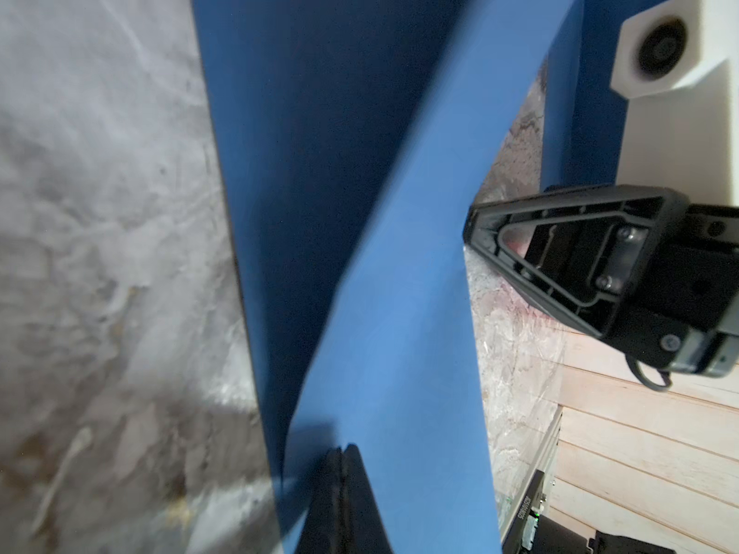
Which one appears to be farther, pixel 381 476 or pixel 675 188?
pixel 675 188

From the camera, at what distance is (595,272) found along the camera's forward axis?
0.490 ft

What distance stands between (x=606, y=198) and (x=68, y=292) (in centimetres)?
17.5

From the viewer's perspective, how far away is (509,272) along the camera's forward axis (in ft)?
0.487

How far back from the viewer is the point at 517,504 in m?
0.379

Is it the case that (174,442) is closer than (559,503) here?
Yes

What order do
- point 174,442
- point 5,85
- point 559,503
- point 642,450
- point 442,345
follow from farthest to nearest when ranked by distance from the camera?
point 559,503
point 642,450
point 442,345
point 174,442
point 5,85

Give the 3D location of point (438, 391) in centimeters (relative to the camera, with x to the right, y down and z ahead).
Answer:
(2.9, 4.6, 13.6)

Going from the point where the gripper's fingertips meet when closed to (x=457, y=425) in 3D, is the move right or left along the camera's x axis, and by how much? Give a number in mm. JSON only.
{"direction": "right", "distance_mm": 49}

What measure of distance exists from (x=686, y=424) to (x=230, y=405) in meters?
0.759

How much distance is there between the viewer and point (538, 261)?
0.157 meters

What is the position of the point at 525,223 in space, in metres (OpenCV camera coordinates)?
(0.067, -0.022, 0.141)

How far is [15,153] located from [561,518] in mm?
905

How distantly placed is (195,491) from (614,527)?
0.841 metres

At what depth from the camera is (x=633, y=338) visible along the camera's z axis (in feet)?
0.470

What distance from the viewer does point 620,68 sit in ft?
0.501

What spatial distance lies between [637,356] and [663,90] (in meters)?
0.105

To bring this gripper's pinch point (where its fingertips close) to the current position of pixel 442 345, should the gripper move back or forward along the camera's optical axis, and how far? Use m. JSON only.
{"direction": "forward", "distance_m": 0.041}

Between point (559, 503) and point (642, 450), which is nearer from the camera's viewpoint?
point (642, 450)

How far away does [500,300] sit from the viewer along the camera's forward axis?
0.214 metres

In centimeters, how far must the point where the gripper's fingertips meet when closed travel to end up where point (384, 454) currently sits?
2.4

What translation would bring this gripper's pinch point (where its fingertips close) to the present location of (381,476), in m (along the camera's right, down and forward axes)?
(0.012, 0.017, 0.018)

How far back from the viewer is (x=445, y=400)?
0.142m

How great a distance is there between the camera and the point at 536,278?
0.153 meters

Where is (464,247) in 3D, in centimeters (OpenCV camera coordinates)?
(4.4, -1.3, 15.2)

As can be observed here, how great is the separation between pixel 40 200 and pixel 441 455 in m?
0.157

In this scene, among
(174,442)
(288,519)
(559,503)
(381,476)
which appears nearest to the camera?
(174,442)
